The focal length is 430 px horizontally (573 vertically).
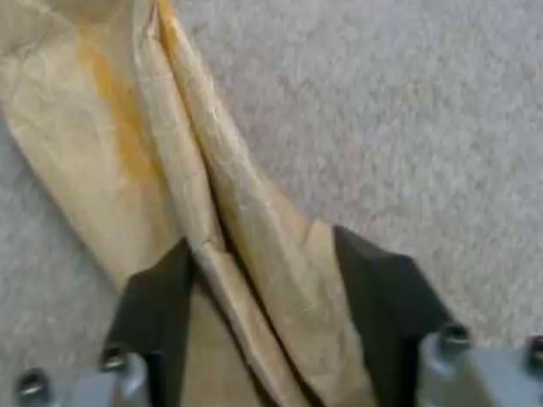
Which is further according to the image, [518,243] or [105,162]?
[518,243]

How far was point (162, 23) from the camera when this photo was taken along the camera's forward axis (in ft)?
0.376

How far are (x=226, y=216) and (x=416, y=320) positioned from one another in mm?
50

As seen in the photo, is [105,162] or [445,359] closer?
[445,359]

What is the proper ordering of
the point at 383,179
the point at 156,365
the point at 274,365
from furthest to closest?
the point at 383,179 → the point at 274,365 → the point at 156,365

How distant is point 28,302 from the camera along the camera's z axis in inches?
4.63

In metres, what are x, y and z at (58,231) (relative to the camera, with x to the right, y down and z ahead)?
(-0.065, 0.006, 0.125)

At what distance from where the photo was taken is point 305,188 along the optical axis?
160 millimetres

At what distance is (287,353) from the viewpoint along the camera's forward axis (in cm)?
11.5

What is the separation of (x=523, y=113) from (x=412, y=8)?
0.210ft

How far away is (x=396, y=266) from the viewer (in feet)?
0.340

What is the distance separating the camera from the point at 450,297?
6.31 inches

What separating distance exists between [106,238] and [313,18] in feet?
0.416

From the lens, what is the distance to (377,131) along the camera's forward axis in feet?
0.595

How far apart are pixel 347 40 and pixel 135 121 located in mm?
114

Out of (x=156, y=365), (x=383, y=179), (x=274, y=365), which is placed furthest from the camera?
(x=383, y=179)

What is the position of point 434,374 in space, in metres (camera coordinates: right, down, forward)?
(0.030, 0.024, 0.081)

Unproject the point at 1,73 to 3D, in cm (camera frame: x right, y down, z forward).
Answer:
(-7.7, -2.8, 11.5)

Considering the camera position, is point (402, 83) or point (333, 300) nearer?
point (333, 300)

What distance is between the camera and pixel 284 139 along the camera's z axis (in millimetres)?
166

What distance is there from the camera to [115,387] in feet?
0.231
